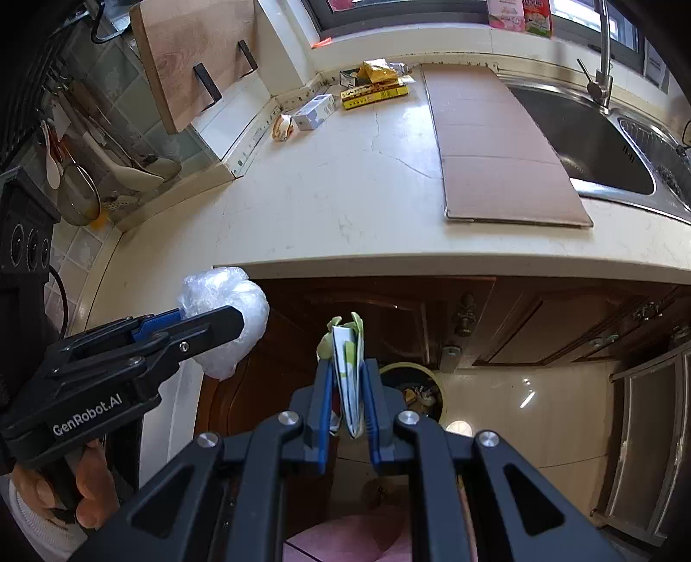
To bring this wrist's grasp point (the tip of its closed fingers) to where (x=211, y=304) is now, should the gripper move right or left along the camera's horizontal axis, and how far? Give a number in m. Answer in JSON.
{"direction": "left", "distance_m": 0.074}

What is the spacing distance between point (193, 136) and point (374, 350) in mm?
636

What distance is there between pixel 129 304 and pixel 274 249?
0.343 meters

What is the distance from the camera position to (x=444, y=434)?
7.1 cm

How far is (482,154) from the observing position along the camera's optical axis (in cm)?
25.2

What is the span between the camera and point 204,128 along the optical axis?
328 mm

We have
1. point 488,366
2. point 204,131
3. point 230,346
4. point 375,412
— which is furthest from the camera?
point 488,366

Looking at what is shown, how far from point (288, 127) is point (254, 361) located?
1.363ft

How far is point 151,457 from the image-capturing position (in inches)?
8.96

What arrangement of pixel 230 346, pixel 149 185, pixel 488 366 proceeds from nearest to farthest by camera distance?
pixel 230 346, pixel 149 185, pixel 488 366

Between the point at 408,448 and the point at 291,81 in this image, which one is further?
the point at 291,81

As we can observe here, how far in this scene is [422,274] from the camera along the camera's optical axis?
10.01 inches

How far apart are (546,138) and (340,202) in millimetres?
307

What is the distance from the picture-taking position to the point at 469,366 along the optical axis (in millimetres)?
765

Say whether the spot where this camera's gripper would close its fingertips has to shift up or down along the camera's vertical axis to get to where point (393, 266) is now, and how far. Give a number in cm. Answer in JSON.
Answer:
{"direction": "up", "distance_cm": 6.6}

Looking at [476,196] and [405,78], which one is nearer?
[476,196]

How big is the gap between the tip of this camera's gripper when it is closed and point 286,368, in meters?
0.440

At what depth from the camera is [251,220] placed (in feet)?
1.087

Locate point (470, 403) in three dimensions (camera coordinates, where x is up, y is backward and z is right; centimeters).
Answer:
(-36.5, -78.7, 42.7)

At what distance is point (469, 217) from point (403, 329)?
0.275 m

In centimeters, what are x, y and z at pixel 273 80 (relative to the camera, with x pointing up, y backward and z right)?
(49.3, -43.5, -16.7)

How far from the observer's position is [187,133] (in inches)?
12.38

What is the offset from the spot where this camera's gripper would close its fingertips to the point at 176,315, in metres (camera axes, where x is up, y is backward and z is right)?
(0.026, -0.003, -0.101)

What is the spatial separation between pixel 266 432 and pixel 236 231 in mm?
316

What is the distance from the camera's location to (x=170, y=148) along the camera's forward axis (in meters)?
0.336

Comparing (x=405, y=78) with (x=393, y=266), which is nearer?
(x=393, y=266)

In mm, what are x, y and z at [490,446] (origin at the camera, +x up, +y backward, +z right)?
(-45, -62, 44)
